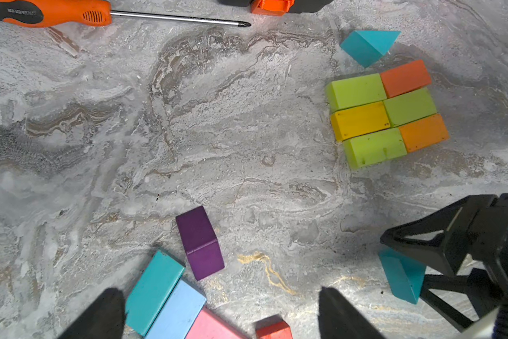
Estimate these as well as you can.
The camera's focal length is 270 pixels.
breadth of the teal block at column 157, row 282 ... 29 mm.
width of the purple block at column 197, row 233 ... 29 mm.
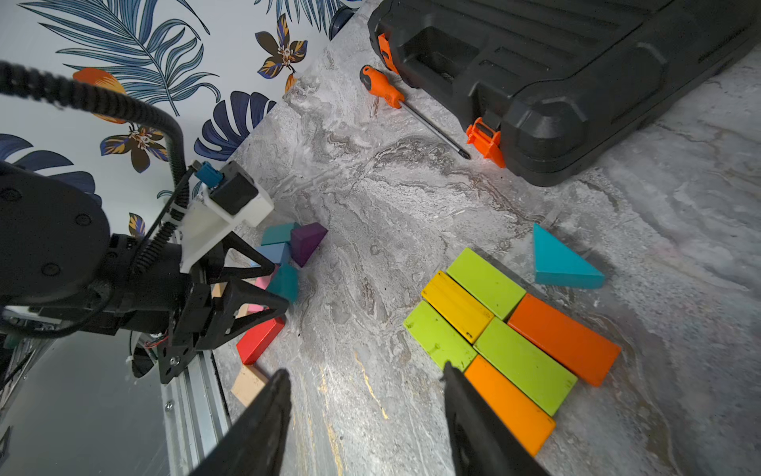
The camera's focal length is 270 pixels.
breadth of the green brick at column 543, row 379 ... 30 mm.
